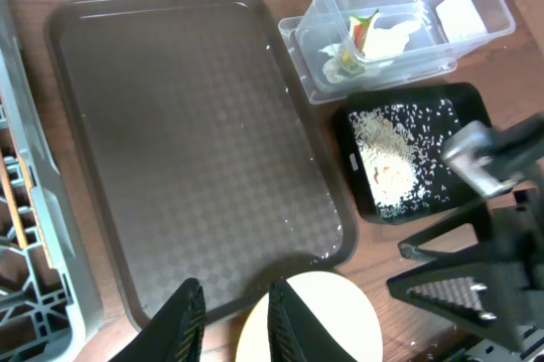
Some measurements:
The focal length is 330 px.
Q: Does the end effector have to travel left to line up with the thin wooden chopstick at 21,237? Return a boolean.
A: True
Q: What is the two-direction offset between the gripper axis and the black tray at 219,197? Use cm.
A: Left by 1.4 centimetres, down by 12.0 centimetres.
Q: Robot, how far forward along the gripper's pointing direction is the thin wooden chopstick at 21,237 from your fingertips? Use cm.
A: 18.0 centimetres.
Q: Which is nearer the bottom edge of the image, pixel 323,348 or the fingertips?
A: Pixel 323,348.
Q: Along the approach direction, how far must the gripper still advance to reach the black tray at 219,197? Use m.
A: 0.276 metres.
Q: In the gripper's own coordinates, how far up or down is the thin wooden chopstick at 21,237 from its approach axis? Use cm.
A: Down by 11.1 centimetres.
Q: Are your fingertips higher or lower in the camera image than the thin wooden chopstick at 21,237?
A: Lower.
